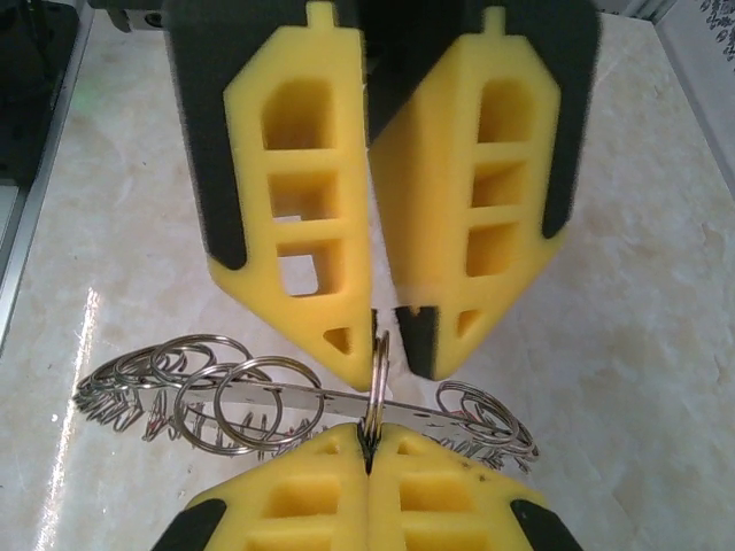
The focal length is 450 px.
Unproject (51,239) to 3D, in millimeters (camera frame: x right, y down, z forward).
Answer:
(-237, -31, 335)

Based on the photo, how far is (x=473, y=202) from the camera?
90 mm

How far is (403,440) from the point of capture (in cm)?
8.3

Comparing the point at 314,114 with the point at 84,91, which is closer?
the point at 314,114

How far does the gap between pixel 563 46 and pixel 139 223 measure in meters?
0.353

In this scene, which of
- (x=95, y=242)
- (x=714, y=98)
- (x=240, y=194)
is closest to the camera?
(x=240, y=194)

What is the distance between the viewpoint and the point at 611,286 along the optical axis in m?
0.432

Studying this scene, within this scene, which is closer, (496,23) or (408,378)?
(496,23)

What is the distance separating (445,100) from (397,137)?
0.022m

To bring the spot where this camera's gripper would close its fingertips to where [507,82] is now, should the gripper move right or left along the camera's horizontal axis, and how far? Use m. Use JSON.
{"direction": "right", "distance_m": 0.022}

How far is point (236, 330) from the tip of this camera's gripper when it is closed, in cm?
26.3

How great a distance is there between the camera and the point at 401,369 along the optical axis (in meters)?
0.352

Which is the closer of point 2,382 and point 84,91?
point 2,382

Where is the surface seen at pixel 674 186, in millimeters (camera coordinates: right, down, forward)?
(351, -107, 511)

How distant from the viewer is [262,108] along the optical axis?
2.51 inches

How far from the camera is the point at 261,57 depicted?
0.062m

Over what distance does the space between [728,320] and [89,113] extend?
63.2cm

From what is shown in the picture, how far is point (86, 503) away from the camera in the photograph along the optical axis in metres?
0.274

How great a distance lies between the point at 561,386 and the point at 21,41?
1.643 feet

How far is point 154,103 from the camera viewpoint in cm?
40.4

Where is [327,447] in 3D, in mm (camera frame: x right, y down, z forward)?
(-7, 30, 81)

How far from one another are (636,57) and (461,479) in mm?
718

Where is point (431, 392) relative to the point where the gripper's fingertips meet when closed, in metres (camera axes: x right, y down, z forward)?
(0.049, 0.051, 0.257)

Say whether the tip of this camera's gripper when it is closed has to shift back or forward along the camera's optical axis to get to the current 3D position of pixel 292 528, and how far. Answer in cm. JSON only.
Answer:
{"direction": "back", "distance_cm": 3.6}

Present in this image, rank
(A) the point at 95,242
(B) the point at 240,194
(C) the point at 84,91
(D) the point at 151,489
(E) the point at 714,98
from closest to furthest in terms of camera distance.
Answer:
(B) the point at 240,194
(D) the point at 151,489
(A) the point at 95,242
(C) the point at 84,91
(E) the point at 714,98

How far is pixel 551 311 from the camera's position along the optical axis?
0.405m

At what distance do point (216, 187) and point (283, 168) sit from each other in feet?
0.033
